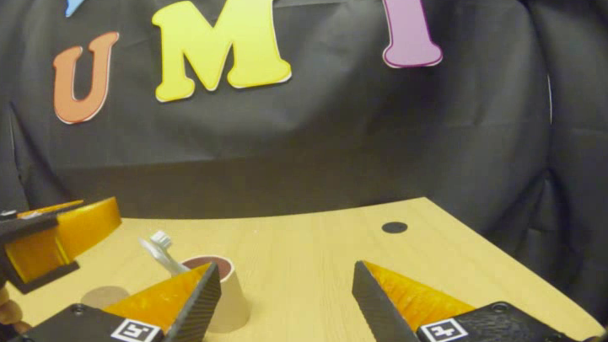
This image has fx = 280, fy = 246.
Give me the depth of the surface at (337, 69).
Approx. 57 centimetres

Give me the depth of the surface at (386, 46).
Approx. 54 centimetres

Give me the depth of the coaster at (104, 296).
Approx. 32 centimetres

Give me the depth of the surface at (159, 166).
Approx. 65 centimetres

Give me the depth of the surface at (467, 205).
Approx. 64 centimetres

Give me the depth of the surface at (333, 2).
Approx. 54 centimetres

